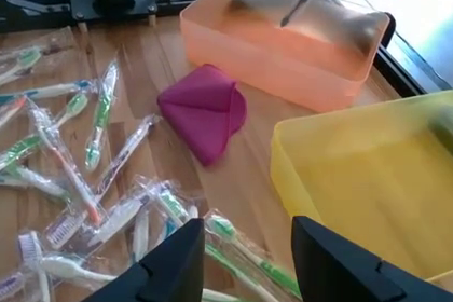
Question: Would lifting the toothbrushes at 52,191 straight up in the picture leave it on the right side of the image?
Answer: no

Question: The toothbrushes at 52,191 never gets reached by a sideways scan starting at the image centre if the scan goes which way, right or left?
Answer: right

